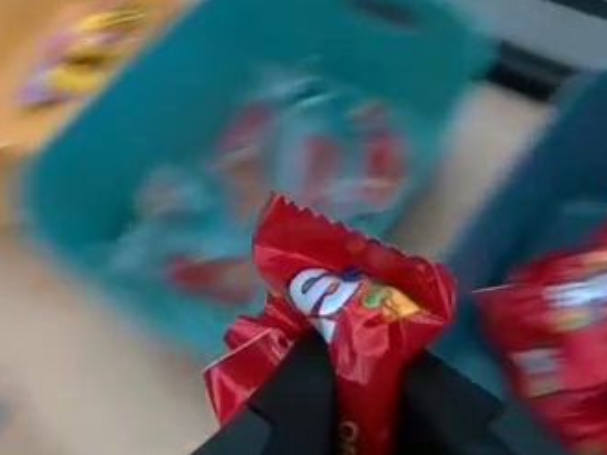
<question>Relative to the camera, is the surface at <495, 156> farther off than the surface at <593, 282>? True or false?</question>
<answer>True.</answer>
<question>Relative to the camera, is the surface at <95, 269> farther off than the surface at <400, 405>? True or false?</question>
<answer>True.</answer>
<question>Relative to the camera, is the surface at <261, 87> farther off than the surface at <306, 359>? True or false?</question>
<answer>True.</answer>
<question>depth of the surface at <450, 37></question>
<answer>Approximately 11.4 in.</answer>
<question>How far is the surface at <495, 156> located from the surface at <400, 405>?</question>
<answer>Approximately 10.8 in.</answer>
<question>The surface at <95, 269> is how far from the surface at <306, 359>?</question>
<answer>Approximately 8.9 in.</answer>
